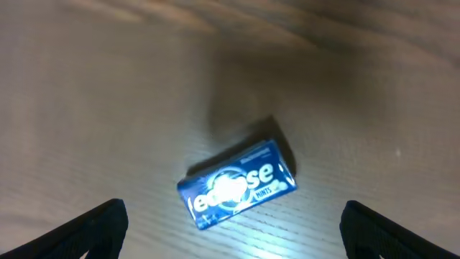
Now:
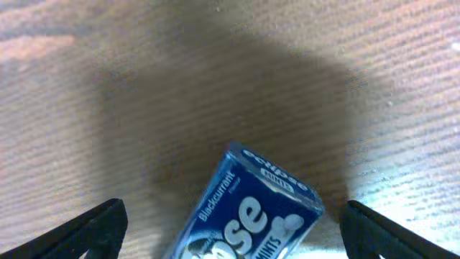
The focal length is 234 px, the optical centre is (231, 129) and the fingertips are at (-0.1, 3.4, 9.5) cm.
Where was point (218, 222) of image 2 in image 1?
[247, 167]
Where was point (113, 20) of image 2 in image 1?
[244, 35]
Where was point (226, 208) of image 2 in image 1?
[255, 163]
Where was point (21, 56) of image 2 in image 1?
[182, 21]
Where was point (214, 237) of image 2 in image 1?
[241, 173]
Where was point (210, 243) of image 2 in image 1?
[238, 175]
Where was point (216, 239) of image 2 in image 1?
[242, 175]
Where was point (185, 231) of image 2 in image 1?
[229, 162]
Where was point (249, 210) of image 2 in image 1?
[265, 170]
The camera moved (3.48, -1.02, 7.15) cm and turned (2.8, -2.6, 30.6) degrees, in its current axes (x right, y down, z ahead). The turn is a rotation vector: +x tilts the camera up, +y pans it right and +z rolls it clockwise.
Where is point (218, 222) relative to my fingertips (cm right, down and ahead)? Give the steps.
Match in image 1: (247, 167)
Lens distortion: small
With the camera's turn undone = (247, 167) rotated by (-2.8, 2.6, -30.6) degrees = (278, 162)
Parallax in x = 278 - 218 = 60 px
Pixels from centre = 278 - 231 = 47 px
Depth = (focal length * move right - pixels from centre * move ahead) / parallax = (234 * 3.48 - 47 * 7.15) / 60 = (814.32 - 336.05) / 60 = 478.27 / 60 = 8.0 cm
Right of the camera = (x - centre x) * depth / focal length = (218 - 231) * 8.0 / 234 = -0.4 cm
Down from the camera = (y - centre y) * depth / focal length = (222 - 129) * 8.0 / 234 = 3.2 cm
From the fingertips = (right, down, depth) - fingertips = (-0.4, 3.2, 8.0) - (-0.1, 3.4, 9.5) = (-0.3, -0.2, -1.5) cm
If I closed now, would that point be between the fingertips? yes
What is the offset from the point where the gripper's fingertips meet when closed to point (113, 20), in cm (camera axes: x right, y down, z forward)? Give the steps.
Match in image 1: (244, 35)
Lens distortion: small
With the camera's turn undone = (244, 35) rotated by (-2.8, 2.6, -30.6) degrees = (208, 51)
Parallax in x = 208 - 113 = 95 px
Pixels from centre = 208 - 231 = -23 px
Depth = (focal length * move right - pixels from centre * move ahead) / parallax = (234 * 3.48 - (-23) * 7.15) / 95 = (814.32 - (-164.45)) / 95 = 978.77 / 95 = 10.3 cm
Right of the camera = (x - centre x) * depth / focal length = (113 - 231) * 10.3 / 234 = -5.2 cm
Down from the camera = (y - centre y) * depth / focal length = (20 - 129) * 10.3 / 234 = -4.8 cm
From the fingertips = (right, down, depth) - fingertips = (-5.2, -4.8, 10.3) - (-0.1, 3.4, 9.5) = (-5.1, -8.2, 0.8) cm
If I closed now, would that point be between the fingertips? no
